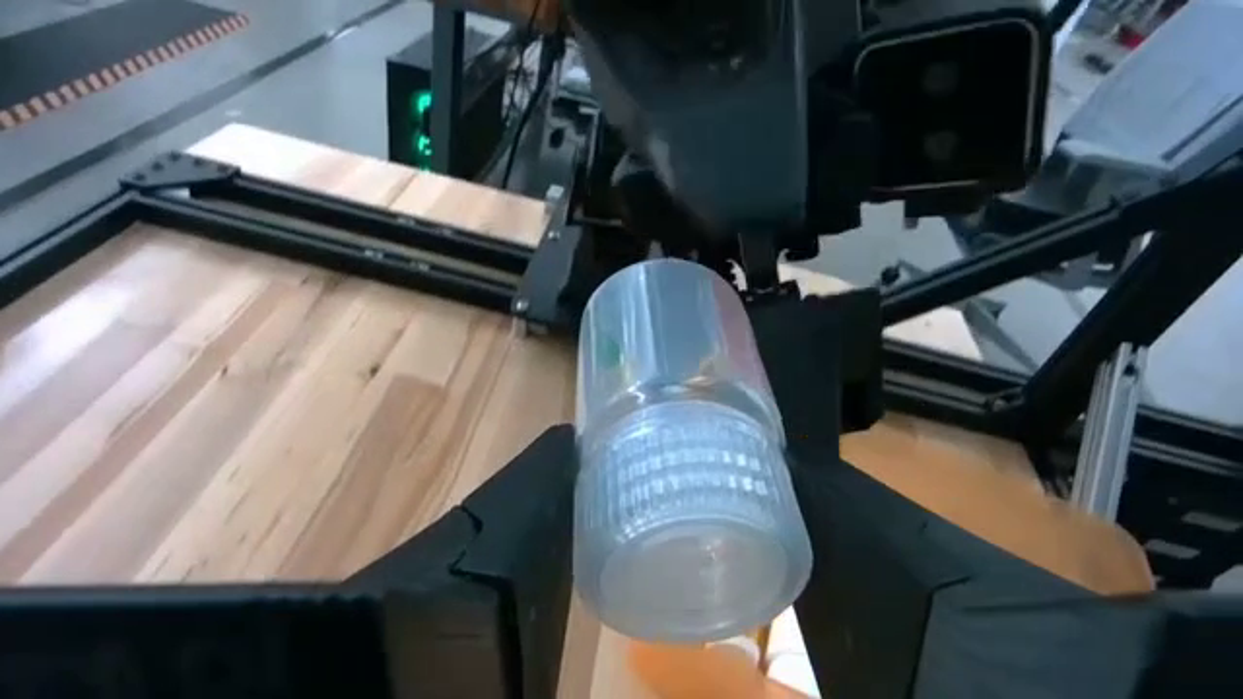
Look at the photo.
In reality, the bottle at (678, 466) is 3 centimetres wide.
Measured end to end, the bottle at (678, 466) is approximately 7 centimetres.
